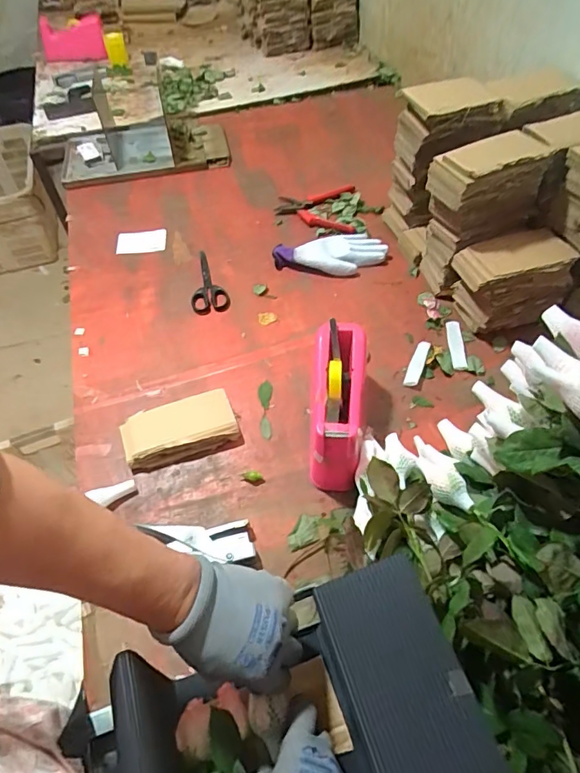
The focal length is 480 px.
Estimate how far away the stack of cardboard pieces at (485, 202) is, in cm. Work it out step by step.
Opposite edges: (420, 268), (552, 155)
True size across the line of sight ≈ 27.8 cm
Size in the image = √((552 - 420)² + (268 - 155)²) = 174 px
Distance = focal length × true size / size in the image = 480 × 27.8 / 174 = 76.7 cm
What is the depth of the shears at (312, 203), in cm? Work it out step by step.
Opposite edges: (275, 212), (355, 188)
True size across the line of sight ≈ 17.3 cm
Size in the image = √((355 - 275)² + (212 - 188)²) = 84 px
Distance = focal length × true size / size in the image = 480 × 17.3 / 84 = 98.9 cm
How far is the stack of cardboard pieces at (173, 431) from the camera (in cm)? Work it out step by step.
Opposite edges: (122, 447), (235, 414)
True size across the line of sight ≈ 16.4 cm
Size in the image = √((235 - 122)² + (447 - 414)²) = 118 px
Distance = focal length × true size / size in the image = 480 × 16.4 / 118 = 66.7 cm
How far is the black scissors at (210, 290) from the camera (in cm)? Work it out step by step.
Opposite edges: (199, 252), (229, 306)
True size across the line of sight ≈ 11.3 cm
Size in the image = √((229 - 199)² + (306 - 252)²) = 62 px
Distance = focal length × true size / size in the image = 480 × 11.3 / 62 = 87.5 cm
